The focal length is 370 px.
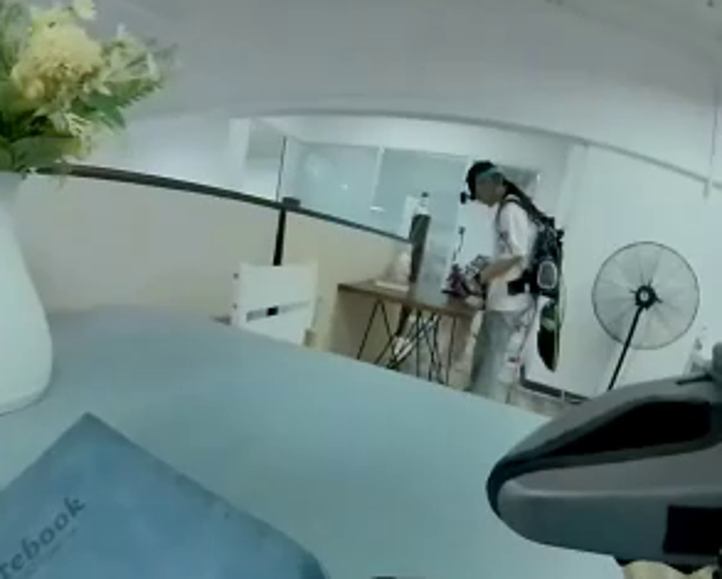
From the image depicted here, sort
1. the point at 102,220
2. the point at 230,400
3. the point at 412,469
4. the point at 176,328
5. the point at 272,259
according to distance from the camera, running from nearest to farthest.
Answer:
the point at 412,469
the point at 230,400
the point at 176,328
the point at 102,220
the point at 272,259

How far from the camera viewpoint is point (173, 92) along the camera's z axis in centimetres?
413.8

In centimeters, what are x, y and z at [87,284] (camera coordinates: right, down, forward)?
(-49.6, -3.5, 59.8)

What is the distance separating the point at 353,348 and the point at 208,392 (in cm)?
153.1

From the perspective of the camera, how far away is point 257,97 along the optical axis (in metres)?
3.814

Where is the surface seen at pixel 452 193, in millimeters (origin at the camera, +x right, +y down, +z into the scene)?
(972, -1053, 4101)

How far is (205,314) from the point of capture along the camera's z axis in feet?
2.992

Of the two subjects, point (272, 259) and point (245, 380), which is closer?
point (245, 380)

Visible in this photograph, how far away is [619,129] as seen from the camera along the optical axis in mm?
2744

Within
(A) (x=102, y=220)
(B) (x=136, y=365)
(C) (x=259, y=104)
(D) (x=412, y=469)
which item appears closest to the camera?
(D) (x=412, y=469)

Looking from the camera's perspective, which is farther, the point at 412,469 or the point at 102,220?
the point at 102,220

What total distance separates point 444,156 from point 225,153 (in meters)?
2.395

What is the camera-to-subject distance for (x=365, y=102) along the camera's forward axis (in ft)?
11.400

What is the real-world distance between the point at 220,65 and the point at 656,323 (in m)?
4.749

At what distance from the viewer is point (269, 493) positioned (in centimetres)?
21.0

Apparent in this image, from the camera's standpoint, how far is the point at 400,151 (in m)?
4.324

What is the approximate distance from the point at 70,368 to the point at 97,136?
0.809 feet

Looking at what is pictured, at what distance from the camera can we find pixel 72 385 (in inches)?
11.91

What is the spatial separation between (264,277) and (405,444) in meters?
0.636

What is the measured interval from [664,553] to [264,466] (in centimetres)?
23.9

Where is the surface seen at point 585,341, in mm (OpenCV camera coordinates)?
(1874, 347, 2879)

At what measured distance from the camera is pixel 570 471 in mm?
103

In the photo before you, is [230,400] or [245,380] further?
[245,380]
